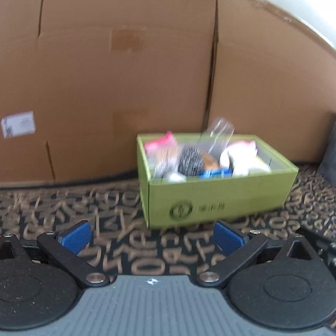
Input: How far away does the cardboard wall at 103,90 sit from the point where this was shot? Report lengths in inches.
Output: 11.9 inches.
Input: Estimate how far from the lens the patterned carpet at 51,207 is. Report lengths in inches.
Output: 10.9 inches.
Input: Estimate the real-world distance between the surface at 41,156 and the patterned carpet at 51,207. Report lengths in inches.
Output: 4.3 inches.
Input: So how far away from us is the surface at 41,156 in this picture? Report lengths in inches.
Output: 12.4 inches.
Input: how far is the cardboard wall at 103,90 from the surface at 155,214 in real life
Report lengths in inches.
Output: 8.8 inches.
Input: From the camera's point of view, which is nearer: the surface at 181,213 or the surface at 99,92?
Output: The surface at 181,213.
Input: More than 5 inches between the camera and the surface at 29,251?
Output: No.
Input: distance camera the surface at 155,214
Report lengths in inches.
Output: 9.5 inches.
